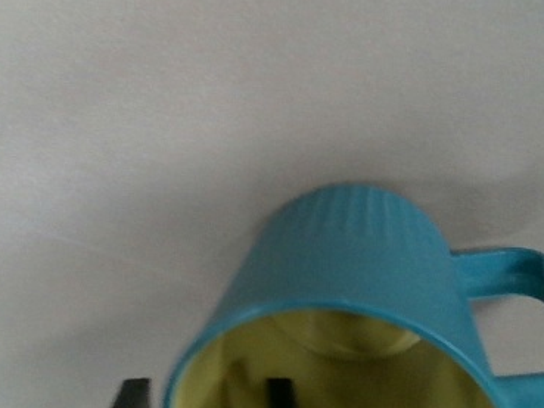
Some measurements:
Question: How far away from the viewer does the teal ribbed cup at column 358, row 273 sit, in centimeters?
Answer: 14.2 centimeters.

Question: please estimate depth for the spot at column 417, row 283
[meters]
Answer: 0.145 meters.

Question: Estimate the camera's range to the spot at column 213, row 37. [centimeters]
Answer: 20.3 centimeters.

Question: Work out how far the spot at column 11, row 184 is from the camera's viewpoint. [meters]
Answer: 0.235 meters.

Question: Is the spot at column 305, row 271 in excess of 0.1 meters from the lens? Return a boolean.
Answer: True

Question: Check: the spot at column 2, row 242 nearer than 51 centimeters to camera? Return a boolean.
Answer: True

